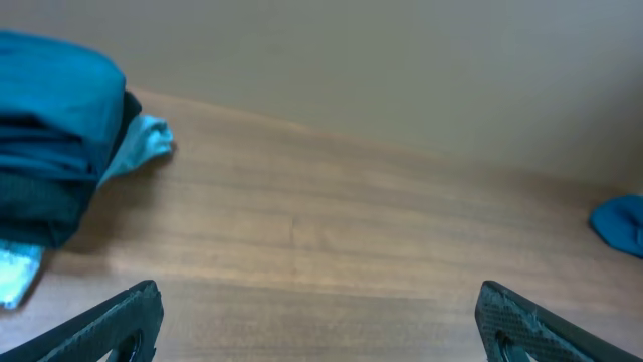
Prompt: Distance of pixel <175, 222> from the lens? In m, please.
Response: 0.321 m

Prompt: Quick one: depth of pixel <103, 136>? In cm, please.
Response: 25.2 cm

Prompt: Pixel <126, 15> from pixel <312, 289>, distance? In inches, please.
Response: 18.8 in

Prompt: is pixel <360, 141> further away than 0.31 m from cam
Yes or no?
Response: yes

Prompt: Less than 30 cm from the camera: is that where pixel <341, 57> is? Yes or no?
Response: no

